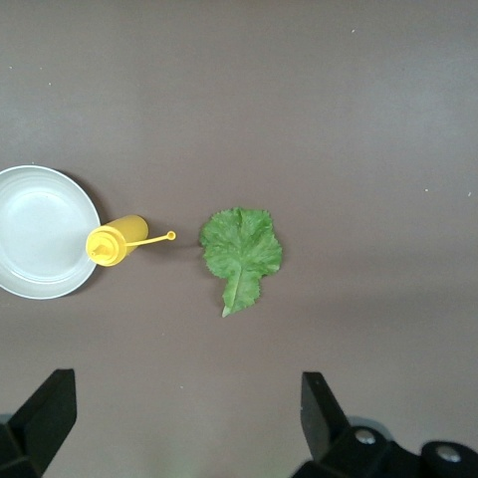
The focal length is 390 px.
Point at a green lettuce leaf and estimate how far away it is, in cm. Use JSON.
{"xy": [242, 249], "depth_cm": 57.1}
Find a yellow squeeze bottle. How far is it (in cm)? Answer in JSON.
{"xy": [112, 241], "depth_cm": 43.1}
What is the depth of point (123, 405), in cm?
63.6
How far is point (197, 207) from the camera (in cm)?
57.6
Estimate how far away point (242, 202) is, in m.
0.574
